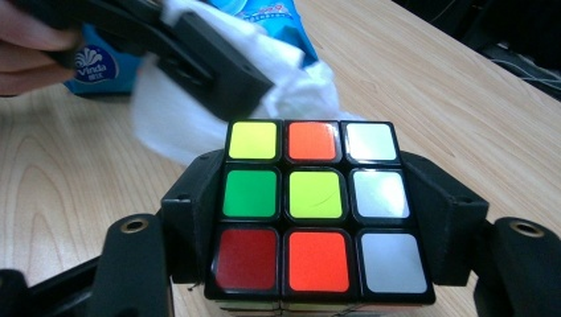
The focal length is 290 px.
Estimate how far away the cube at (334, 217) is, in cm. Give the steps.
Actual size: about 4.9 cm
Edges: (217, 217), (414, 217)
Size in the image = 414 - 217 = 197 px
Depth = focal length * actual size / size in the image = 290 * 4.9 / 197 = 7.2 cm
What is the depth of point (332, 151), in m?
0.081
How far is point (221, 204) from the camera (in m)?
0.072
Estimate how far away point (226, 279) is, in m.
0.062
